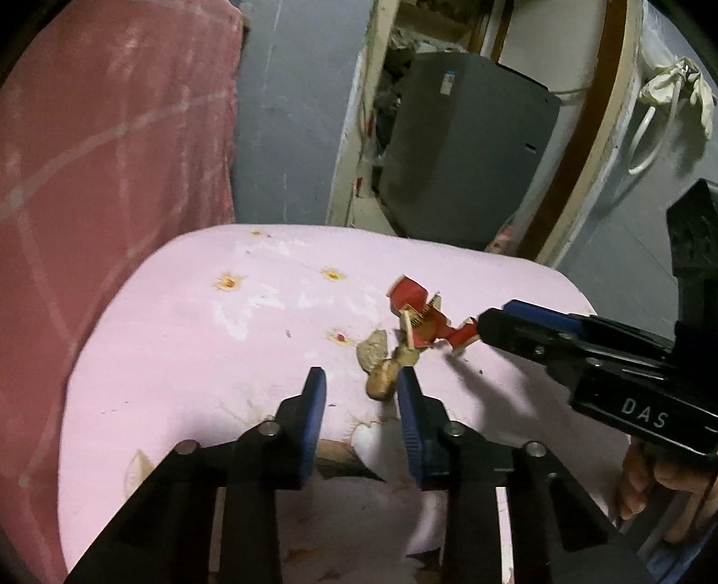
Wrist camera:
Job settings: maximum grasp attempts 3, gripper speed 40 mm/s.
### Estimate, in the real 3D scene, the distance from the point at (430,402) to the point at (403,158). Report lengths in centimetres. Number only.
122.2

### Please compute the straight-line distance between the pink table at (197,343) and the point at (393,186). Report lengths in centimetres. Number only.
124.7

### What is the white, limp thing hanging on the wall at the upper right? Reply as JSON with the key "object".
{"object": "white cloth or glove-like item"}

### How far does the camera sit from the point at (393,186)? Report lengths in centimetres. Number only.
123.3

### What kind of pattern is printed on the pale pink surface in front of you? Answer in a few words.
Flowers and leaves

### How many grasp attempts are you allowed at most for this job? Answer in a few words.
3 attempts

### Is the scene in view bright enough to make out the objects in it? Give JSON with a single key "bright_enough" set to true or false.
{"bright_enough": true}

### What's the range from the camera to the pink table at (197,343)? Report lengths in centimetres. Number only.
12.3

